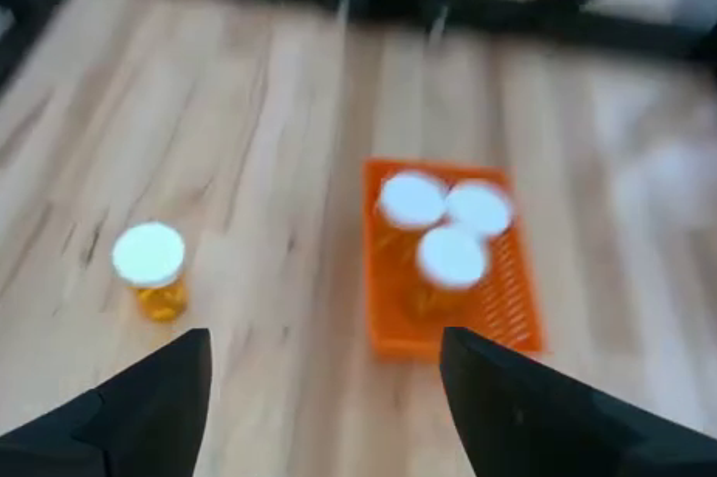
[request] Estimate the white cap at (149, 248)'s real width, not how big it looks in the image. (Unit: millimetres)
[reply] 46 millimetres
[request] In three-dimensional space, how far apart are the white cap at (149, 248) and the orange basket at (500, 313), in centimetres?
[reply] About 25.3 centimetres, straight-line.
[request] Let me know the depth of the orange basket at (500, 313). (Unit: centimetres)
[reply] Roughly 36.5 centimetres from the viewpoint.
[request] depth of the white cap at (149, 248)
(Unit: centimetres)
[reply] Roughly 32.1 centimetres from the viewpoint.
